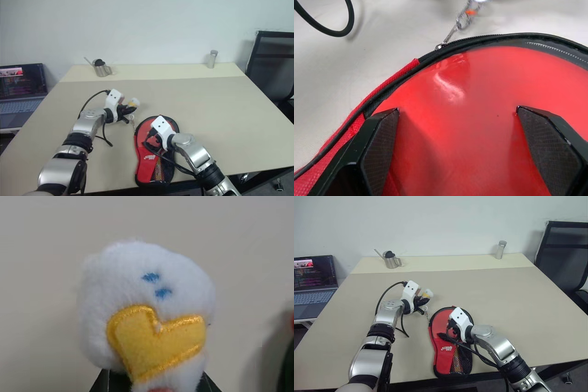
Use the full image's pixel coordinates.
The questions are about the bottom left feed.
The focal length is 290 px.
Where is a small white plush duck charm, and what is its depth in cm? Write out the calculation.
Position in the image: (141, 306)
Edges: (85, 353), (202, 372)
Apparent size = √((202 - 85)² + (372 - 353)²) = 119 px
True size ≈ 3.0 cm
Distance = focal length · true size / apparent size = 290 · 3.0 / 119 = 7.3 cm
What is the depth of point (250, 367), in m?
0.159
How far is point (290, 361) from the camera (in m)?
0.148
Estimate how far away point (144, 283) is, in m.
0.071
